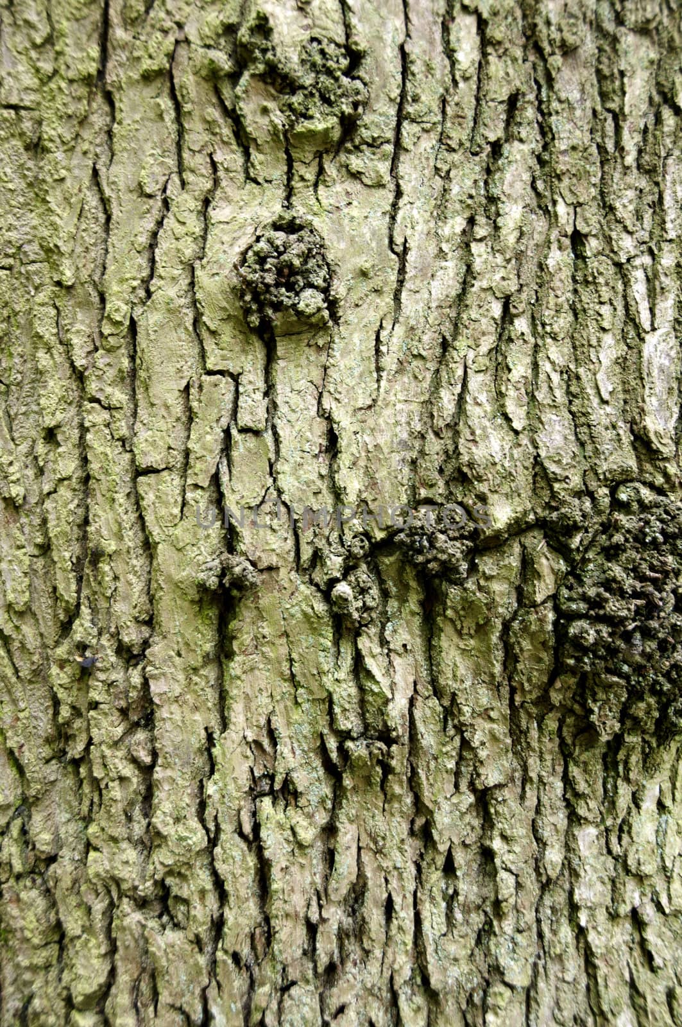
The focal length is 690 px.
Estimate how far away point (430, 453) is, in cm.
32.0
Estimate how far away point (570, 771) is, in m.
0.33
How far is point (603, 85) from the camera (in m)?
0.33
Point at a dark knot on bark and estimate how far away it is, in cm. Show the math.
Position in the image: (285, 275)
Endpoints: (271, 327), (293, 214)
Apparent size = √((293 − 271)² + (327 − 214)²) = 115 px
Real size ≈ 5.2 cm
Distance = focal length × real size / apparent size = 690 × 5.2 / 115 = 31.2 cm
